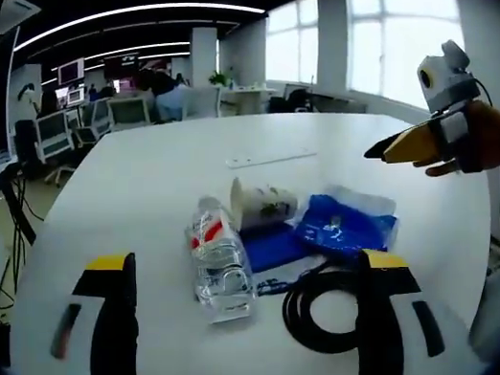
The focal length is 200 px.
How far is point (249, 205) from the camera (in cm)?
24.6
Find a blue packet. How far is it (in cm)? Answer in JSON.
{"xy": [333, 228], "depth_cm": 24.1}
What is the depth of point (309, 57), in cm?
308.9
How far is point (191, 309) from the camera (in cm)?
17.4
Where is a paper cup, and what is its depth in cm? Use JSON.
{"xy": [257, 207], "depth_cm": 24.9}
